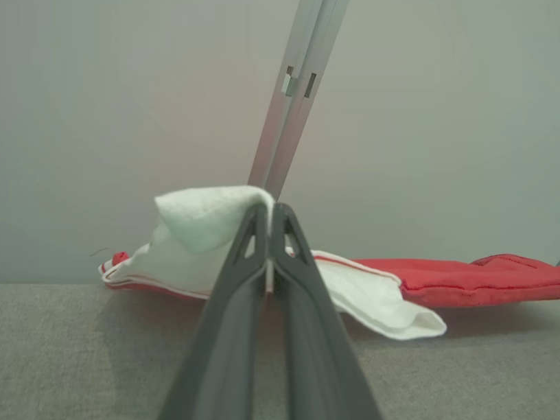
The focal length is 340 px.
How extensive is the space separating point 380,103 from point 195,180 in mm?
305

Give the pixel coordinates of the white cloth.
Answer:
(210,217)

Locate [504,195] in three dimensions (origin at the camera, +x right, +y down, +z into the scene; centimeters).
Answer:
(46.9, -3.0, 72.4)

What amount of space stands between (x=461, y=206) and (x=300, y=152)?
0.388 meters

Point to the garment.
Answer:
(479,276)

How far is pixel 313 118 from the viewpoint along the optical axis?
494 mm

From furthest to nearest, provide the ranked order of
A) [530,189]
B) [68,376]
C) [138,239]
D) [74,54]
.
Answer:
[530,189], [138,239], [74,54], [68,376]

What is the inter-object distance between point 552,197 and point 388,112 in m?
0.528

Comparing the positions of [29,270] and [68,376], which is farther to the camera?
[29,270]

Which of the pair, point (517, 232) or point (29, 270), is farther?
point (517, 232)

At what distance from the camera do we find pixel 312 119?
0.494 metres

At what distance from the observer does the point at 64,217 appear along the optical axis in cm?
42.4

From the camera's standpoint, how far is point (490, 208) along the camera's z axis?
728 mm

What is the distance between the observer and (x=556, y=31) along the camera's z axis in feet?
1.845

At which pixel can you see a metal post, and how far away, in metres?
(300,76), 0.453 metres

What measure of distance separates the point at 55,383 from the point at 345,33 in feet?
1.577

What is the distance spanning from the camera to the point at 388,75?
0.502 meters

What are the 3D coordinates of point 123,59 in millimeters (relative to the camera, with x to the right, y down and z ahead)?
(-178, -172, 364)

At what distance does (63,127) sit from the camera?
0.374m

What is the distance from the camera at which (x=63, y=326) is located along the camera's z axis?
0.203m
